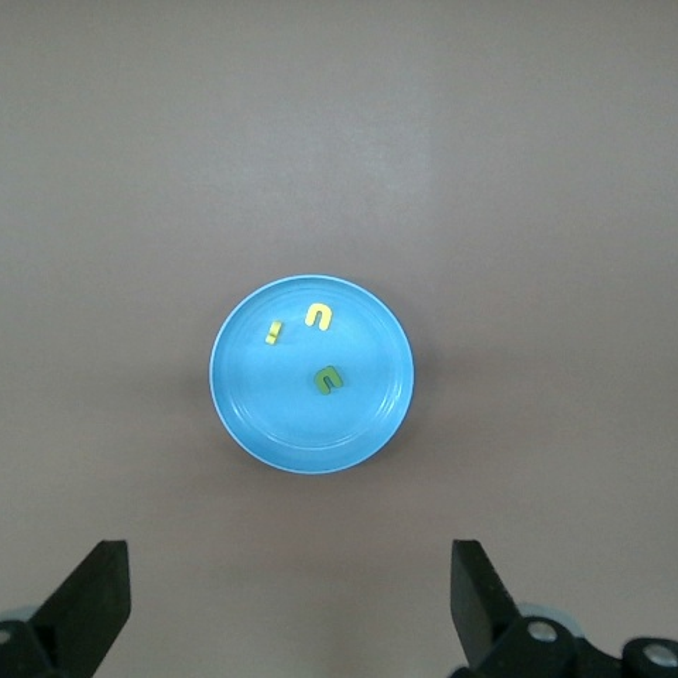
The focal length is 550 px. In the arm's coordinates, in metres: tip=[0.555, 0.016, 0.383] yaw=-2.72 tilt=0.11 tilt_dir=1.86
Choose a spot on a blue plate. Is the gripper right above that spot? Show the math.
Blue plate: at (294, 424)
Where the gripper would land: (321, 333)
Gap right in the image ≈ -0.030 m
Gap up in the image ≈ -0.093 m
Image right, in the arm's axes = (cos(yaw), sin(yaw)) = (cos(-2.72), sin(-2.72)) = (-0.912, -0.409)
Image up, in the arm's axes = (-sin(yaw), cos(yaw)) = (0.409, -0.912)
Move = gap right × image right + gap up × image up = -0.030 × (-0.912, -0.409) + (-0.093) × (0.409, -0.912) = (-0.011, 0.097) m
New position = tip + move = (0.555, 0.016) + (-0.011, 0.097) = (0.544, 0.113) m
Length of the move = √((-0.011)² + 0.097²) = 0.098 m
Lined up (within 0.02 m)? 0.098 ≥ 0.02, so no
